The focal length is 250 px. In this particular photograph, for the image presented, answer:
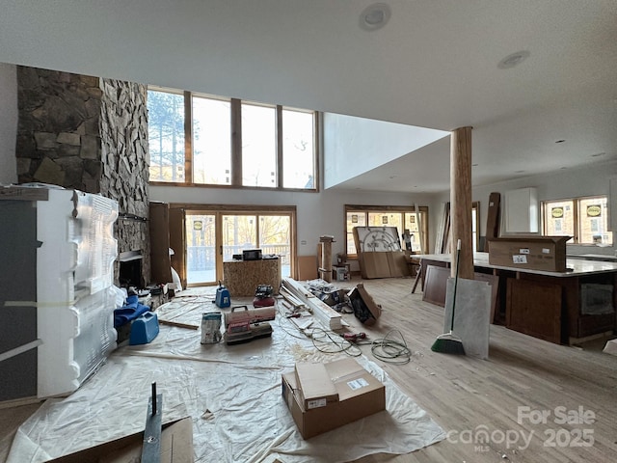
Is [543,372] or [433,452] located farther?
[543,372]

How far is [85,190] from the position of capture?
10.3 feet

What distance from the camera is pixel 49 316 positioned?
1.97 metres

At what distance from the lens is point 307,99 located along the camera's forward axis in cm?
250

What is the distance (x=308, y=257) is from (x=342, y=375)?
520 centimetres

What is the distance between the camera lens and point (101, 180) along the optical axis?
3.27 m

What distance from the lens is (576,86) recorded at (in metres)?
2.25

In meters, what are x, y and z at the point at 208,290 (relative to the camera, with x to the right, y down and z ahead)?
(-2.30, 1.37, 5.71)

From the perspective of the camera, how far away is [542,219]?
588 cm

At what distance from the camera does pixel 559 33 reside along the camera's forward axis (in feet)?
5.31

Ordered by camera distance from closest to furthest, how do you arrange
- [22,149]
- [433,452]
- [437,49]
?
[433,452] → [437,49] → [22,149]

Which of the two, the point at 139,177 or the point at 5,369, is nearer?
the point at 5,369

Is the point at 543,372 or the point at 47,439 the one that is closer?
the point at 47,439

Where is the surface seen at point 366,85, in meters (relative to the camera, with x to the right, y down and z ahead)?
(0.53, -1.32, 2.24)

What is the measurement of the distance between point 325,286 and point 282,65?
4.37 meters

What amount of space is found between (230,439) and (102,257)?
217cm

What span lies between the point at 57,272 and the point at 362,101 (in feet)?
10.2

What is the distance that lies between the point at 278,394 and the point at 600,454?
6.85 feet

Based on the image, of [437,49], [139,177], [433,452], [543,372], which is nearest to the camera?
[433,452]

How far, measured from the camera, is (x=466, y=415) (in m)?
1.82

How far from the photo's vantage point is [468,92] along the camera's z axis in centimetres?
234

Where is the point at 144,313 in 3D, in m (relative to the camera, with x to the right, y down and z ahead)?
(-2.15, 1.06, 3.23)

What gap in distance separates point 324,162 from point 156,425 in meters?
7.02
